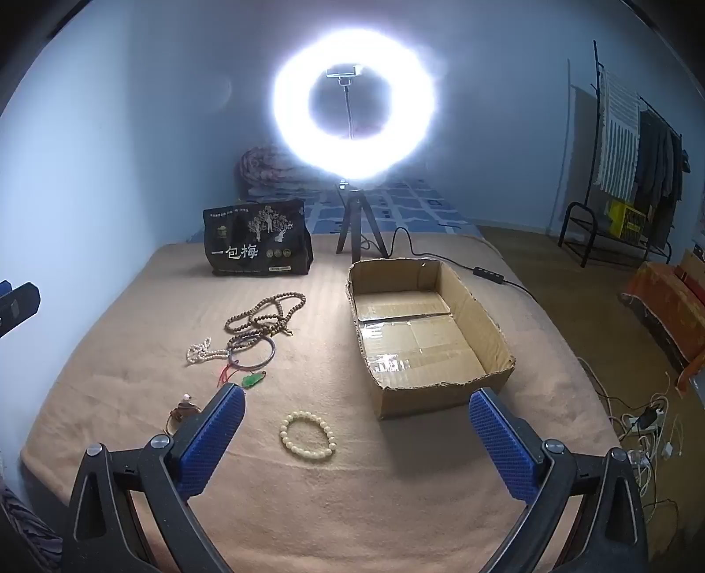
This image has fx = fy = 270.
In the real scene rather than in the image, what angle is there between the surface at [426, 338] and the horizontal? about 1 degree
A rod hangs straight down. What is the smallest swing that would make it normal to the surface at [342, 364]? about 0 degrees
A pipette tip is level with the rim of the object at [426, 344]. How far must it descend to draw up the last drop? about 59 millimeters
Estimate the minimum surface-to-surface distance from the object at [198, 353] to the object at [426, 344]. about 198 millimeters
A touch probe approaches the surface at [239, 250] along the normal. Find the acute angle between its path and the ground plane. about 19 degrees
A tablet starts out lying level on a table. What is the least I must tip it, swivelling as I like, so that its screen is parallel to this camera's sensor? about 58 degrees
